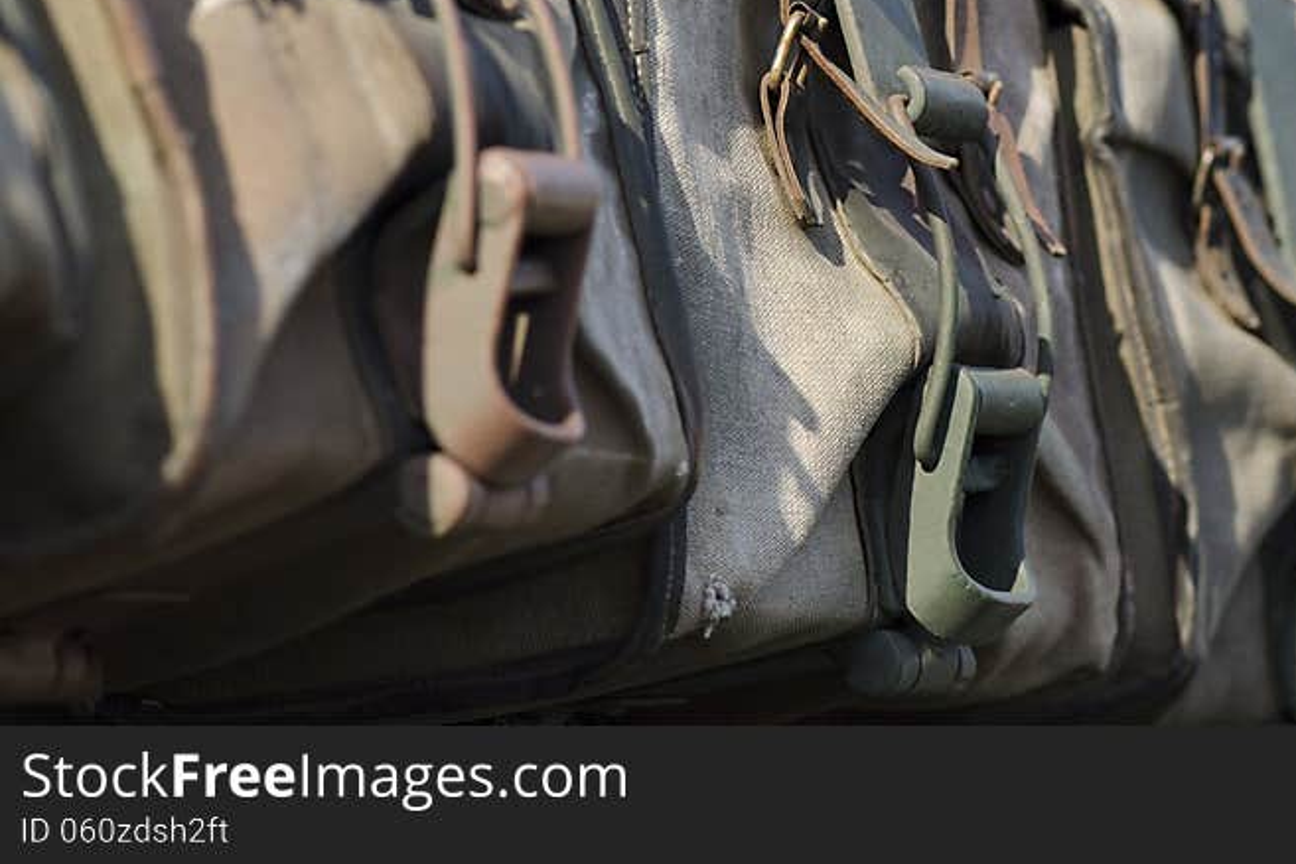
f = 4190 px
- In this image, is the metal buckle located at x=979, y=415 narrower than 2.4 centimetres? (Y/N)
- N.
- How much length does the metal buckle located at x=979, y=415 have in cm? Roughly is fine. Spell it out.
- Eighteen centimetres.
